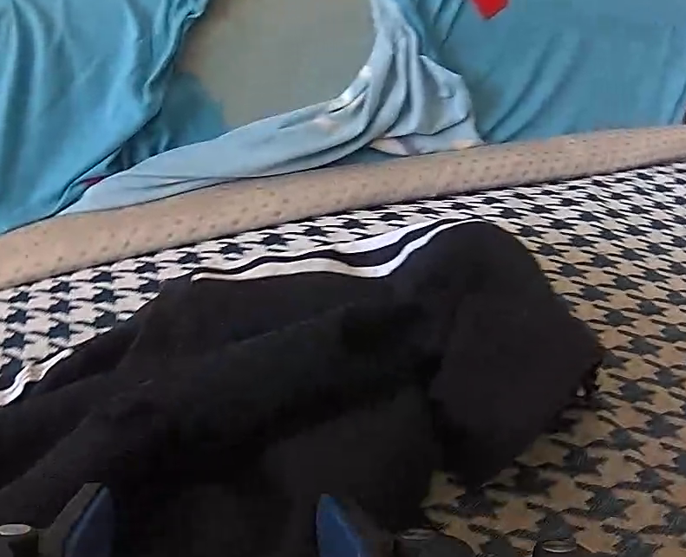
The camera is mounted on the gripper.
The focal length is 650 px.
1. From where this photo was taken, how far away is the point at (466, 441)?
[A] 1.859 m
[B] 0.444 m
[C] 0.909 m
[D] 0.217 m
[D] 0.217 m
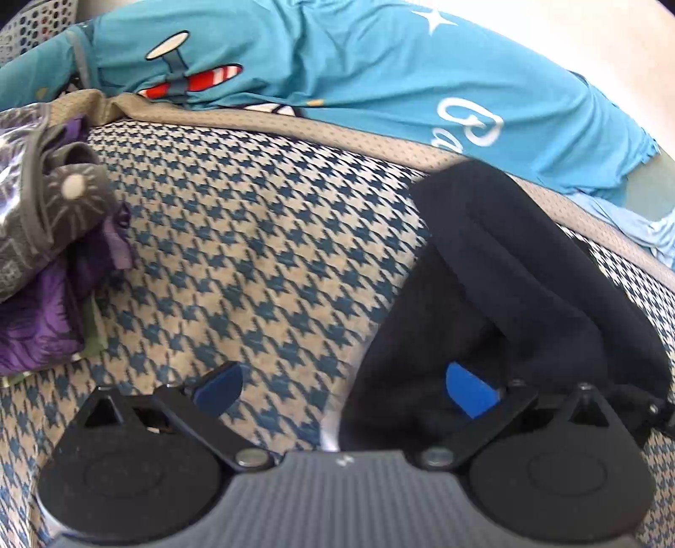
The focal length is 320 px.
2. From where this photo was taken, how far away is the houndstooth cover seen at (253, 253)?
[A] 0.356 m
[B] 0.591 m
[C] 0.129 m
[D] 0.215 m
[D] 0.215 m
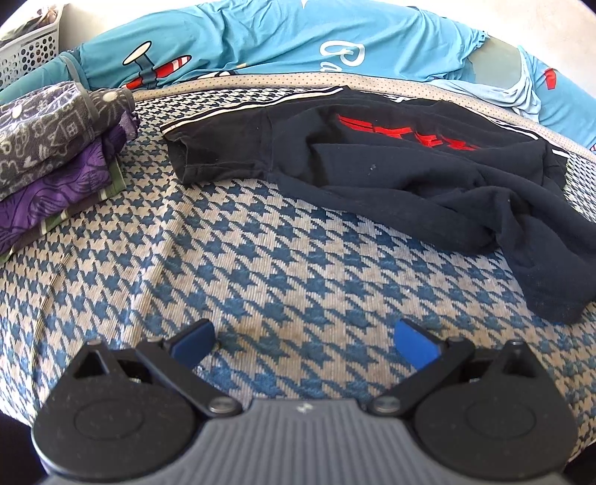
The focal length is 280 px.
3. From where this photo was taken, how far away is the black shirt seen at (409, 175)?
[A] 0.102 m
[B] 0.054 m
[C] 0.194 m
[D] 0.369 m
[C] 0.194 m
